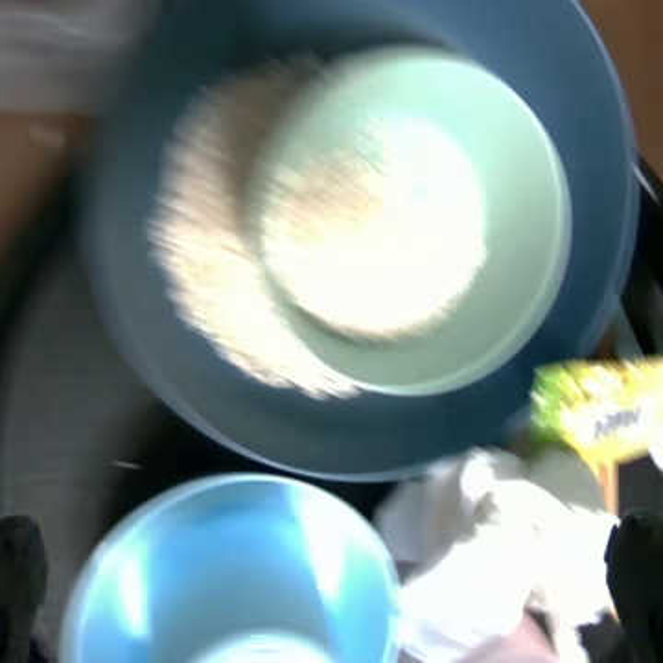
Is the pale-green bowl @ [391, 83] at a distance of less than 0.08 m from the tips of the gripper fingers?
nope
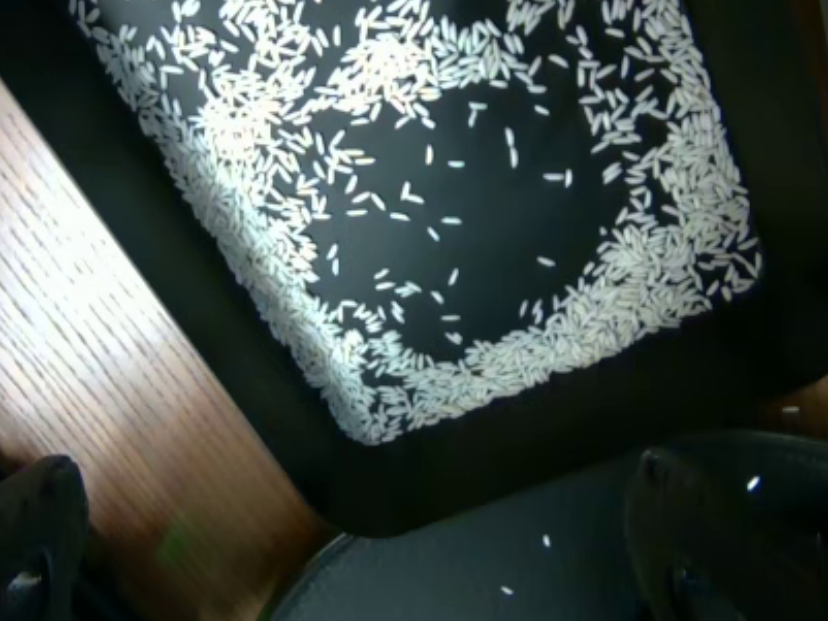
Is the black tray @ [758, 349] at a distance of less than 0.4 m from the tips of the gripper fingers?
yep
